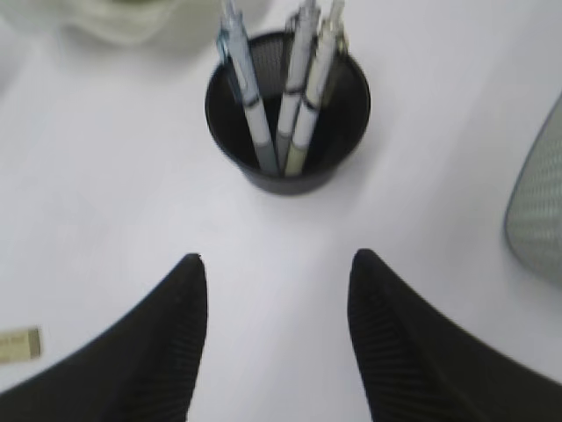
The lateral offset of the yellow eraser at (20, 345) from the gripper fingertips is 17.1cm left.
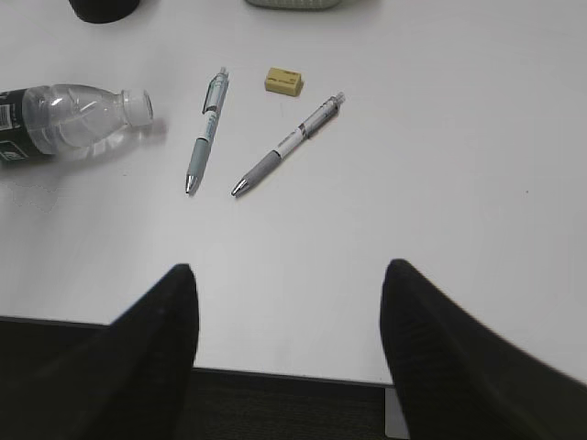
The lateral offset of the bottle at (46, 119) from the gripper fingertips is 19.6cm left.
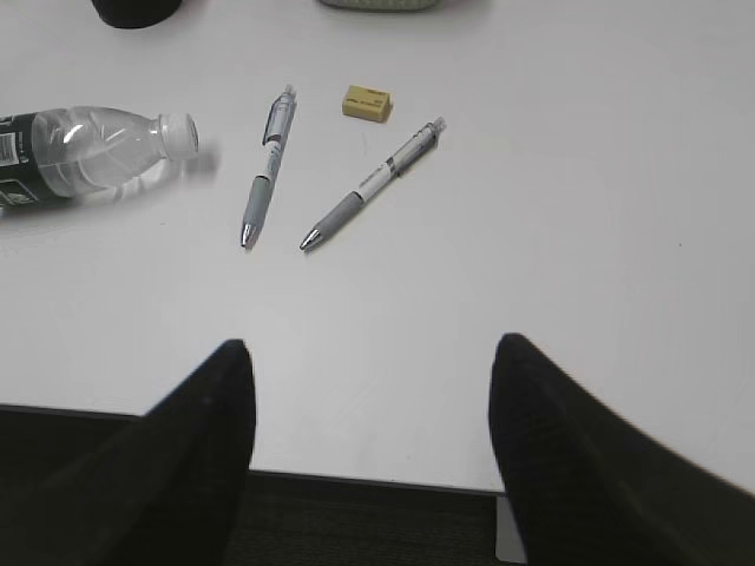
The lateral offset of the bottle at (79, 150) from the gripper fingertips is 18.5cm left.
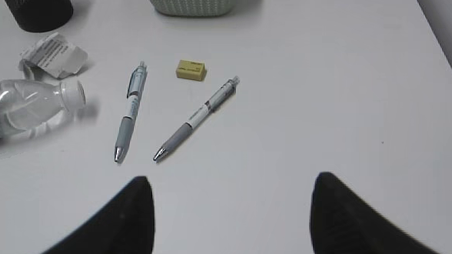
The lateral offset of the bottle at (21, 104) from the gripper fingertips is 21.1cm left.
